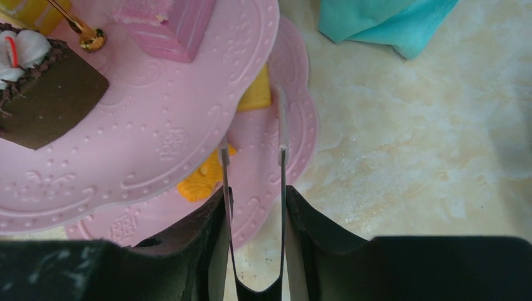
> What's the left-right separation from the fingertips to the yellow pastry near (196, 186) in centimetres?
5.1 cm left
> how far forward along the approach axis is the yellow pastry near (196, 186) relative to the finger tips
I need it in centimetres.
3.7 cm
